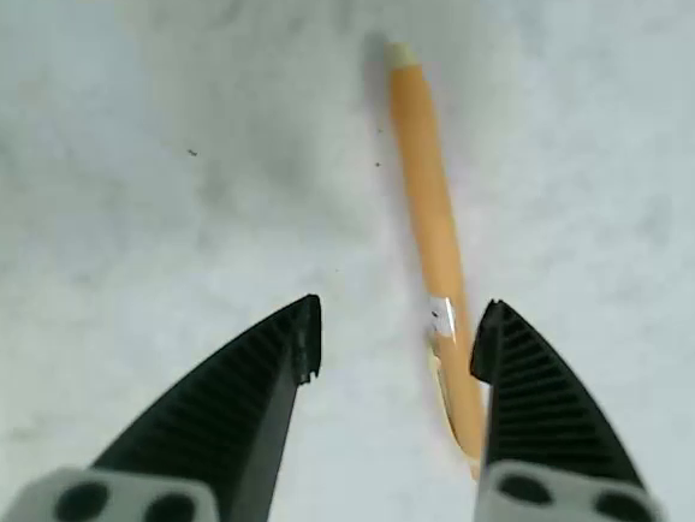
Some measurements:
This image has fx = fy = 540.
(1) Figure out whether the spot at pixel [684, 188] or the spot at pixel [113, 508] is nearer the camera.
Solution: Looks like the spot at pixel [113, 508].
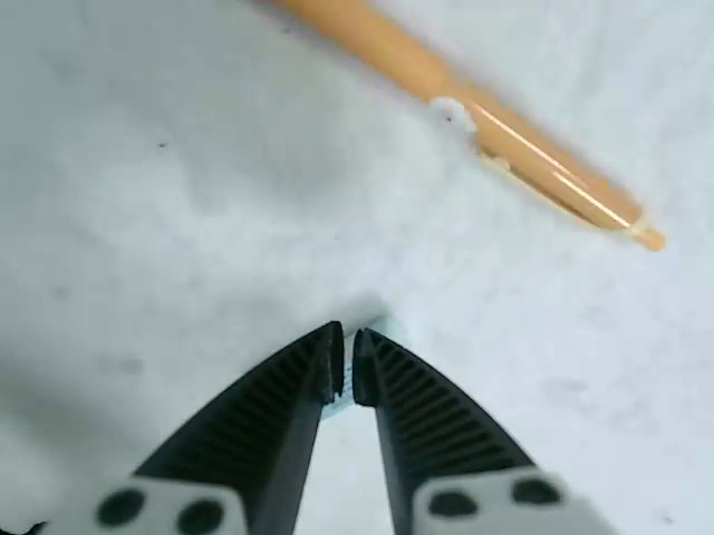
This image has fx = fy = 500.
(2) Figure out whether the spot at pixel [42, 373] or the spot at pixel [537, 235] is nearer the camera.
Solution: Looks like the spot at pixel [537, 235].
